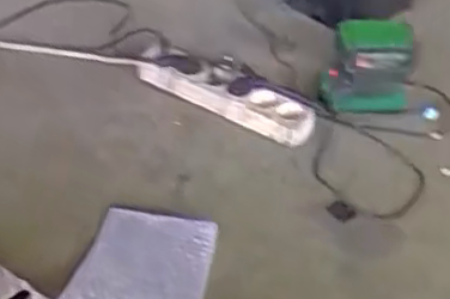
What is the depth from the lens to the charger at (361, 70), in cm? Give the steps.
Edges: (368, 19), (368, 112)
True size across the view ~ 13.9 cm
Size in pixels = 112 - 19 = 93 px
Focal length ~ 780 px
Depth = focal length * true size / size in pixels = 780 * 13.9 / 93 = 116.6 cm
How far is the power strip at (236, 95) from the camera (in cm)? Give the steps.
Edges: (143, 52), (313, 130)
True size across the view ~ 27.9 cm
Size in pixels = sqrt((313 - 143)**2 + (130 - 52)**2) = 187 px
Depth = focal length * true size / size in pixels = 780 * 27.9 / 187 = 116.4 cm
